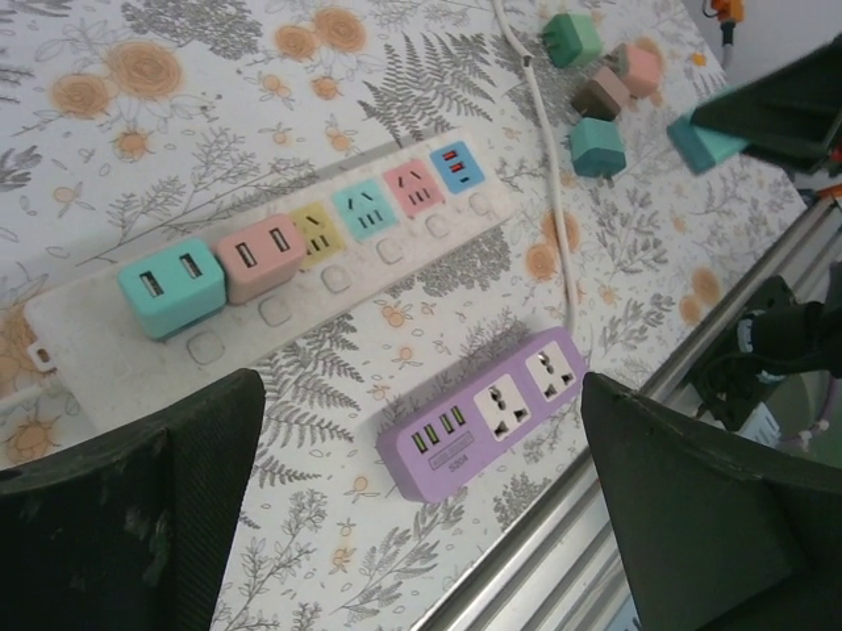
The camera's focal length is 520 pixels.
Width-wise, the purple power strip at (457, 434) comes in at 5 cm.
The purple power strip at (457, 434) has a depth from the camera of 32 cm.
The teal plug at (571, 38) sits 47 cm from the camera.
